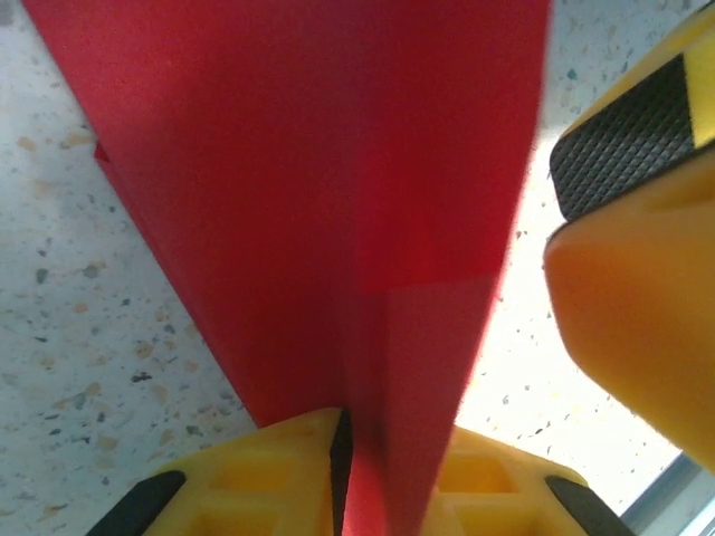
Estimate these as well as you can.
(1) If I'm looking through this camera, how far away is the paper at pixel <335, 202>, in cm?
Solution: 8 cm.
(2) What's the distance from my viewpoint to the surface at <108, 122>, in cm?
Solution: 6 cm.
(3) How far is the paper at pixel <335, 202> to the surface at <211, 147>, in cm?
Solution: 2 cm.
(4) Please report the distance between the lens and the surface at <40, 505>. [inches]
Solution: 3 in.
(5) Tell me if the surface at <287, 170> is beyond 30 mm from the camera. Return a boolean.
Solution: True
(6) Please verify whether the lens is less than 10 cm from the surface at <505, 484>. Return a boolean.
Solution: True
